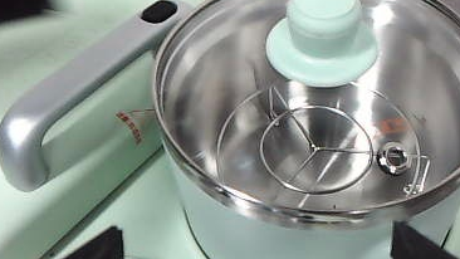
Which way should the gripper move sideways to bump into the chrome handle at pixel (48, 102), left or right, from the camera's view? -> Left.
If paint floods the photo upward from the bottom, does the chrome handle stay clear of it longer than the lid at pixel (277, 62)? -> No.
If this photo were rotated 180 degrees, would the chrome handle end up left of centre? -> No.
